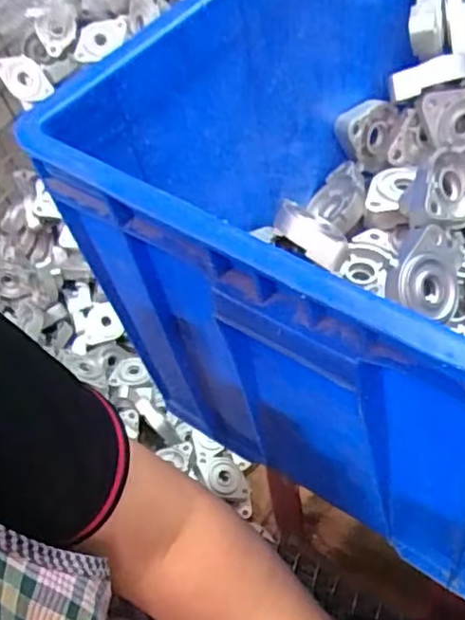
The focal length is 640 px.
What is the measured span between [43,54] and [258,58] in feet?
2.564

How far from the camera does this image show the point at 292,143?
0.669m

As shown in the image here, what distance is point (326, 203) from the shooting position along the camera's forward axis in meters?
0.687

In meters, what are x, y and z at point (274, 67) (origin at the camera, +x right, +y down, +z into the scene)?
(0.040, -0.189, 0.579)

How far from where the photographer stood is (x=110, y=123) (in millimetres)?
457

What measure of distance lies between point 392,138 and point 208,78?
0.263 metres

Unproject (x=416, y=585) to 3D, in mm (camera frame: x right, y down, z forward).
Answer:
(278, 418, 878)

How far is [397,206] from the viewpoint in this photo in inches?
25.20

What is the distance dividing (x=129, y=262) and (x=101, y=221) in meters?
0.034

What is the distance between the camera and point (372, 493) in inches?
18.09

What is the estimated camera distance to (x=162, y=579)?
0.355m

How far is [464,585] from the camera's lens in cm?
44.1

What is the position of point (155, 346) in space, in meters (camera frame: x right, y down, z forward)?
(-0.059, 0.034, 0.533)

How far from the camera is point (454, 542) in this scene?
41.4cm

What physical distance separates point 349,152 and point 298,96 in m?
0.096

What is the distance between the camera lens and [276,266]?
314mm
